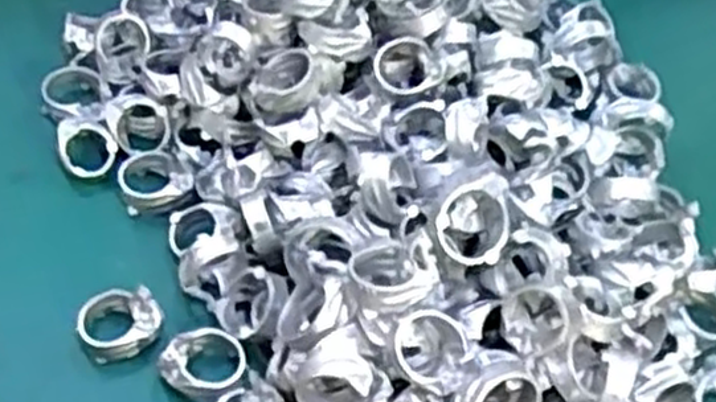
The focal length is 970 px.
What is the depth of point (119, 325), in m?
0.34
